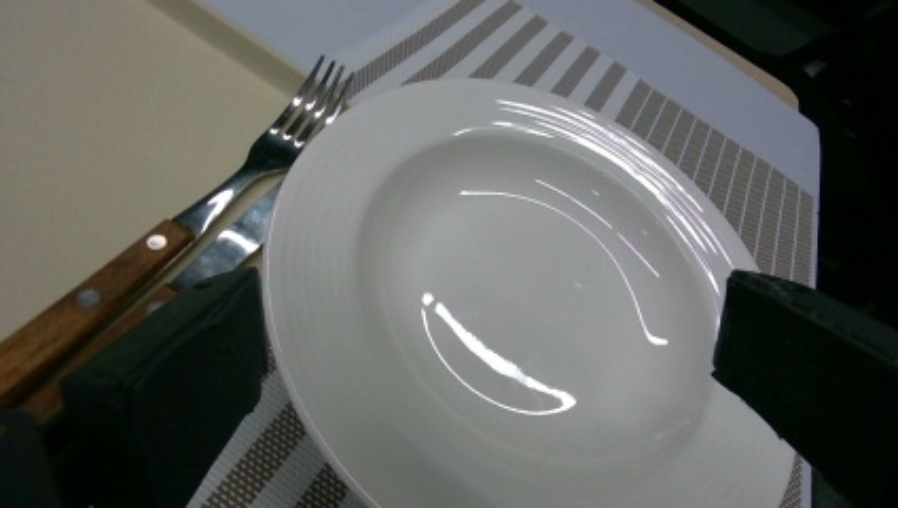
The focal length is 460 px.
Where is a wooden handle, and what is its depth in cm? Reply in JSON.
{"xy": [34, 348], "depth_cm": 13.1}
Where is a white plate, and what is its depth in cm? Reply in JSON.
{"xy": [503, 257], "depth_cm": 20.6}
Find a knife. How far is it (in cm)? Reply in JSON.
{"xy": [236, 244], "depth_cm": 17.3}
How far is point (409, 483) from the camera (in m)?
0.12
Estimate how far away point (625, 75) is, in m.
0.33
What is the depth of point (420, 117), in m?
0.20
